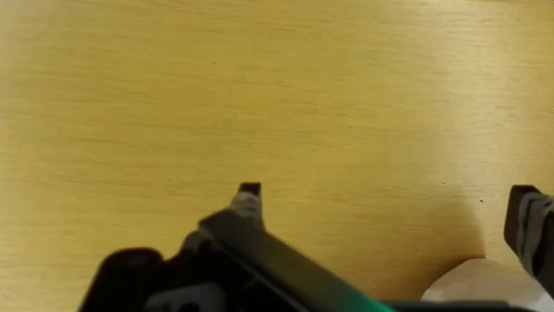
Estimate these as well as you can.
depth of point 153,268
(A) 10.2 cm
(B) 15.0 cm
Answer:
(A) 10.2 cm
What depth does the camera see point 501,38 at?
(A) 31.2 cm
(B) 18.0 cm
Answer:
(A) 31.2 cm
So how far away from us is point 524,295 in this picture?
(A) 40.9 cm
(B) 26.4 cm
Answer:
(B) 26.4 cm
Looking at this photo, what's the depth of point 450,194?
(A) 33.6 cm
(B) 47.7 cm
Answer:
(A) 33.6 cm
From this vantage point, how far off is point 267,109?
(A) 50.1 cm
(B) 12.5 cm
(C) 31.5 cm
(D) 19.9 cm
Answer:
(C) 31.5 cm
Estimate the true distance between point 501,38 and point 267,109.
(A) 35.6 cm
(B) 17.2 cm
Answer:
(B) 17.2 cm
